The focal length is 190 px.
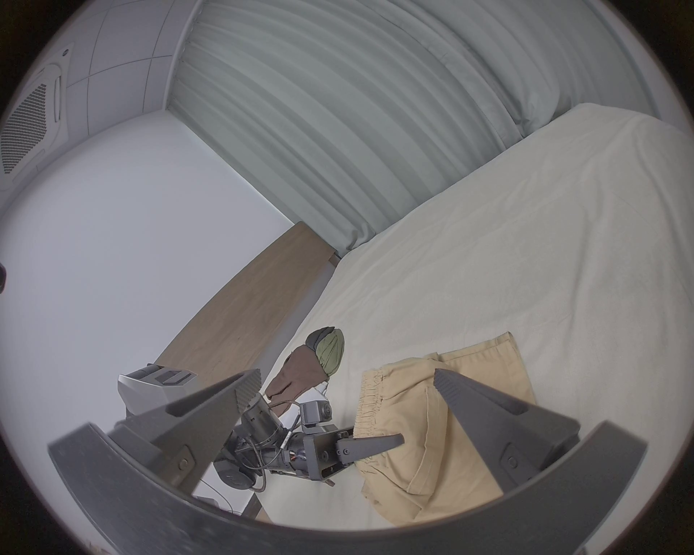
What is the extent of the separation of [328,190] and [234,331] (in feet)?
3.555

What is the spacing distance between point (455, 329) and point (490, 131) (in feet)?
3.480

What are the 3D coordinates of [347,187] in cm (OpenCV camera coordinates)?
(0.7, -61.1, 119.1)

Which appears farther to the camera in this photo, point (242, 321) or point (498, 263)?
point (242, 321)

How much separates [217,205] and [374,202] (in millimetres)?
1134

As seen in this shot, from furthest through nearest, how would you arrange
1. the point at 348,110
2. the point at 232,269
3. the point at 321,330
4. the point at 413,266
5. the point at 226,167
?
the point at 226,167 → the point at 232,269 → the point at 348,110 → the point at 321,330 → the point at 413,266

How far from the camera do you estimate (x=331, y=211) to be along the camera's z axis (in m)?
1.331

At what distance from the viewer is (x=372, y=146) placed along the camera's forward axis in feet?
3.143

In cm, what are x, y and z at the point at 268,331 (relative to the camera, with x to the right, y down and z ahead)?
(-44.1, 30.2, 99.8)

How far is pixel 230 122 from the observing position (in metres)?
1.045

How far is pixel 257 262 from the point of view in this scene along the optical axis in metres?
1.136

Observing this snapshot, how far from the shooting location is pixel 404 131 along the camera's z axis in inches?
32.90

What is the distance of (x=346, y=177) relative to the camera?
1.157 meters

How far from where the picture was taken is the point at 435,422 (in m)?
0.169

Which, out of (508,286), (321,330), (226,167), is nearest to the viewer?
(508,286)

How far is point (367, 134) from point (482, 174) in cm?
65.9

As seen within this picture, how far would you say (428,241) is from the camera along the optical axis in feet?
2.160

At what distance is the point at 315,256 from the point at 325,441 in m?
1.328

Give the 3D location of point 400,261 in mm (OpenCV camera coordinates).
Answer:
(212, -64, 721)

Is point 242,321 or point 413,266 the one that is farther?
point 242,321

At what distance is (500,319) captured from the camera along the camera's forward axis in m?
0.254

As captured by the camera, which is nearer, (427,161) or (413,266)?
(413,266)

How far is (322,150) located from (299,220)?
572 millimetres
